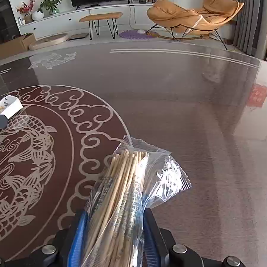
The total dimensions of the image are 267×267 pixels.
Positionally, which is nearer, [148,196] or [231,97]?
[148,196]

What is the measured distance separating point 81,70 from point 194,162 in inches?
9.02

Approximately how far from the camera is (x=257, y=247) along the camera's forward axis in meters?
0.10

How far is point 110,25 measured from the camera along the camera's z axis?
2.17 meters

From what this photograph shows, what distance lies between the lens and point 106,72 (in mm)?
269

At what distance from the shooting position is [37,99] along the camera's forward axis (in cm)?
23.2

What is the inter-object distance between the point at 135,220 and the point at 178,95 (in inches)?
6.48

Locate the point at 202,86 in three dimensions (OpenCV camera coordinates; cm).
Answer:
(9.6, -6.9, 23.8)

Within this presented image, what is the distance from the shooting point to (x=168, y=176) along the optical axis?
0.417ft

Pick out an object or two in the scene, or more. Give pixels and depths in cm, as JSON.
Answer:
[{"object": "bottle", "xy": [7, 107], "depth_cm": 19.8}]

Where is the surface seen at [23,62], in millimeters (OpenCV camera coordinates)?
(-260, -190, 368)

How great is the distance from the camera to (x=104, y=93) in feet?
0.74

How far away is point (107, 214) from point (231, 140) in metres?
0.14

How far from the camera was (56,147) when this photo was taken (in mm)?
166

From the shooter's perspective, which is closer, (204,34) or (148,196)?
(148,196)

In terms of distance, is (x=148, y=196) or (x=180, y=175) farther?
(x=180, y=175)

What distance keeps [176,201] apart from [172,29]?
1709 millimetres

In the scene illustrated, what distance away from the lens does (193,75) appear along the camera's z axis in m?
0.26
